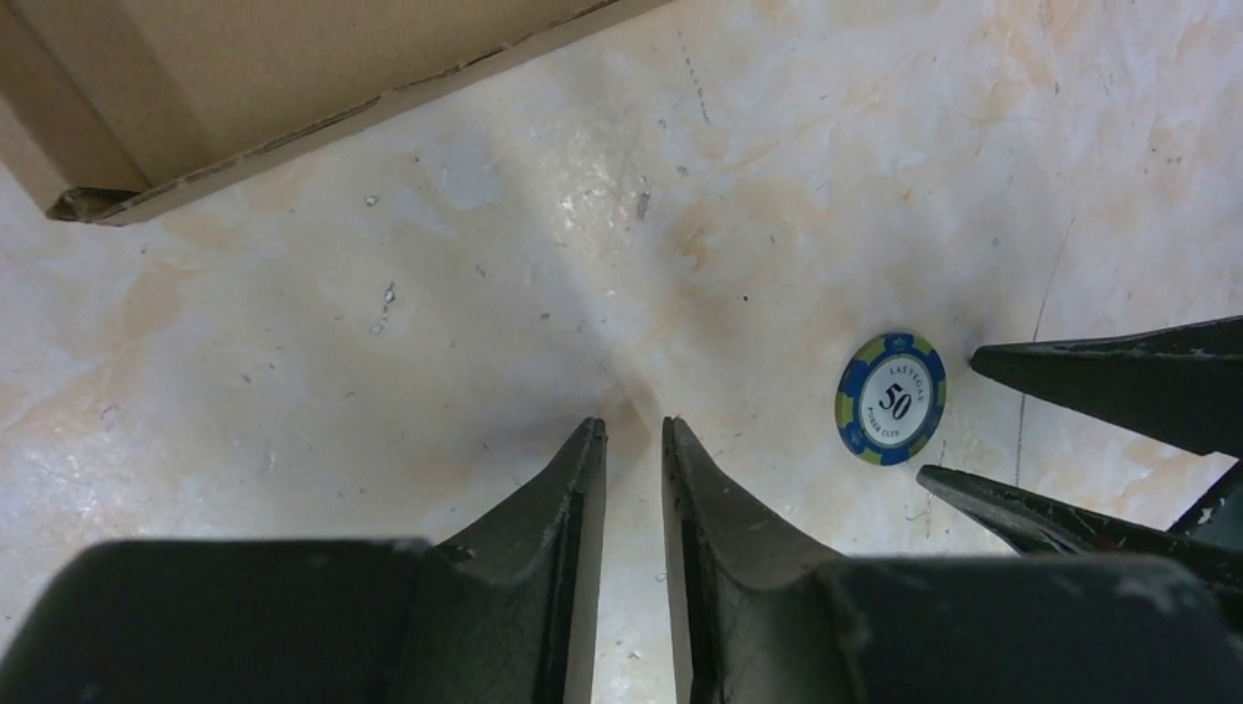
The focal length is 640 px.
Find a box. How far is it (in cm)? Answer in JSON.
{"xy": [170, 94], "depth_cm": 11.1}
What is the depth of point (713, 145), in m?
0.15
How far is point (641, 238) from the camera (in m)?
0.15
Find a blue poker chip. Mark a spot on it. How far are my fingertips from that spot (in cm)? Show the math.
Where the fingertips would meet: pixel (631, 434), depth: about 14.9 cm
Blue poker chip: pixel (891, 389), depth: about 18.6 cm
Ahead = object depth - fingertip depth = 18.6 - 14.9 = 3.7 cm
Right of the fingertips: about 7.7 cm
Down from the fingertips: about -0.8 cm
Distance = sqrt(ahead^2 + right^2 + down^2) = sqrt(3.7^2 + 7.7^2 + (-0.8)^2) = 8.6 cm
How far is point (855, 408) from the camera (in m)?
0.18
